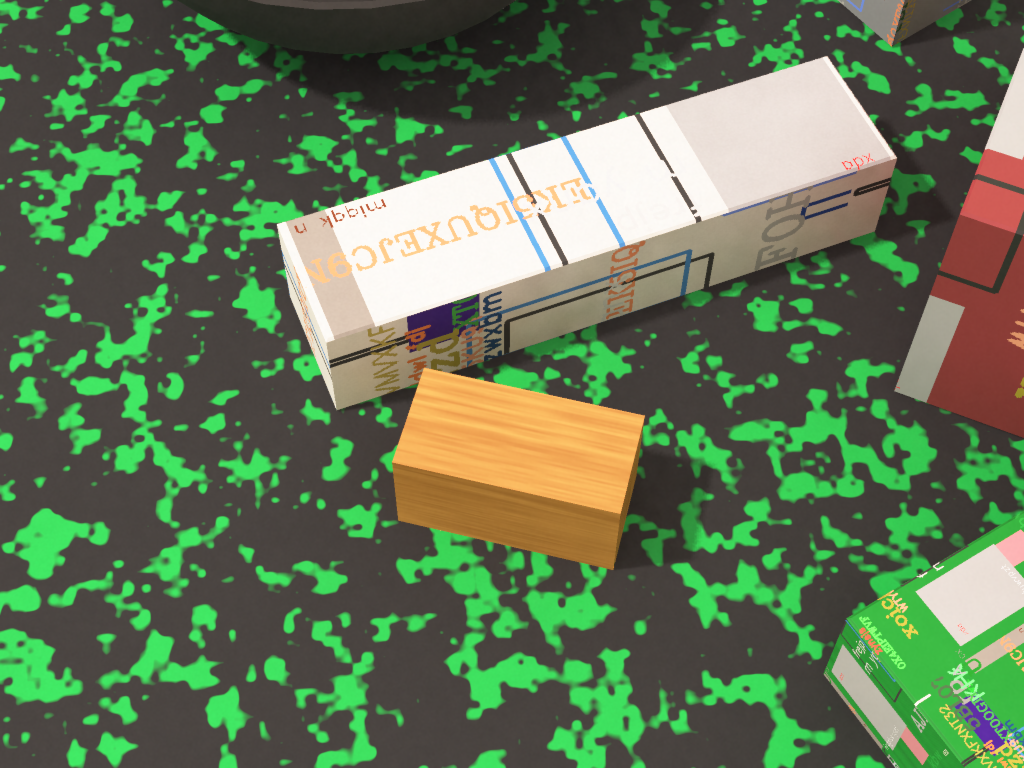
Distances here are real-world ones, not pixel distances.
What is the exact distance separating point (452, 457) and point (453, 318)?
49 mm

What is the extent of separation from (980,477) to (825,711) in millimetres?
88

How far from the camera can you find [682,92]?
1.833 ft

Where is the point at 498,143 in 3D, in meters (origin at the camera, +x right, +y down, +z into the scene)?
(-0.004, -0.079, 0.546)

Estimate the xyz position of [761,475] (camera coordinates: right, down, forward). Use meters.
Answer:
(0.072, 0.026, 0.479)

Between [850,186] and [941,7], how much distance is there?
0.110 m

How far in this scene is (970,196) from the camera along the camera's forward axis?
0.426m

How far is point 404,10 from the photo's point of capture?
1.633 feet

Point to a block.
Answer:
(517,467)

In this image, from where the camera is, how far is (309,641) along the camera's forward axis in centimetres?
45.1

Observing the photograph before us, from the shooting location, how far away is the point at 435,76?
562 mm

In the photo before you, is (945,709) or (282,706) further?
(282,706)

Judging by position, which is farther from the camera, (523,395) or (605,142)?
(605,142)

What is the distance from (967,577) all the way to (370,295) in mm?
177

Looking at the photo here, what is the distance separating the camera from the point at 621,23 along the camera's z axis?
0.576 meters

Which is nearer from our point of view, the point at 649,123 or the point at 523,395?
the point at 523,395

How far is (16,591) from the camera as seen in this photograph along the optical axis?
1.503ft

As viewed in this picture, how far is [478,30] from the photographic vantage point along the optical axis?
1.882 ft
